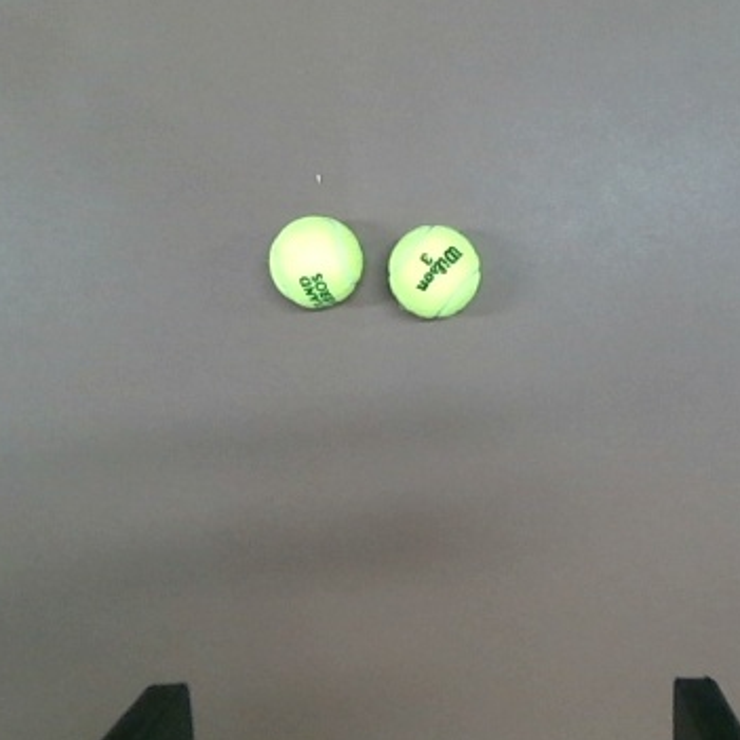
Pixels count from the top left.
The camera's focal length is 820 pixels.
Counting only the direction the gripper points, the tennis ball @ [433, 262] is ahead of the jaw tips by 43.4 centimetres.
Compared with the jaws, the tennis ball @ [433, 262] is off to the left.
